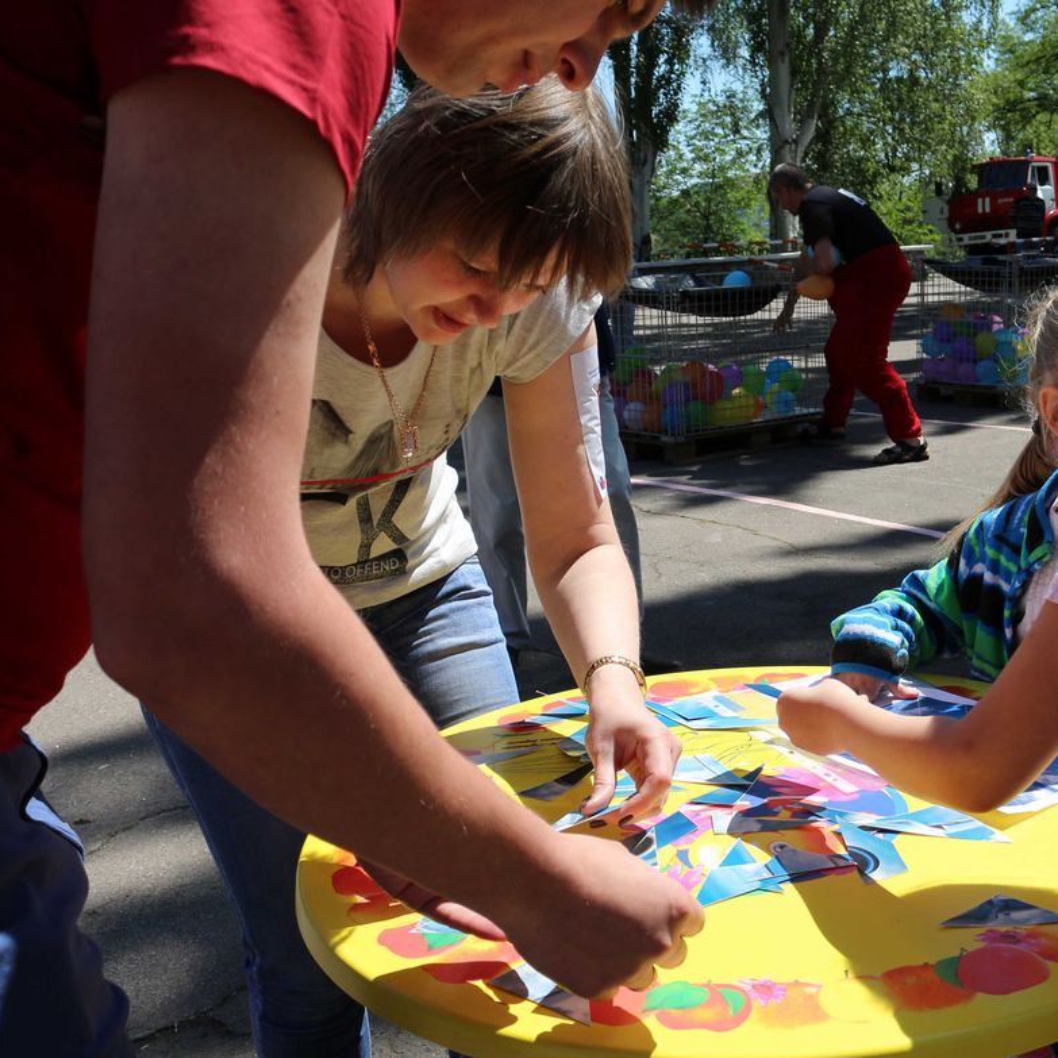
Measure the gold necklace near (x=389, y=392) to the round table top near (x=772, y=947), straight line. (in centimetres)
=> 94.3
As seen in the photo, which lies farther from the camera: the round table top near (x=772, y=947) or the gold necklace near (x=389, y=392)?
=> gold necklace
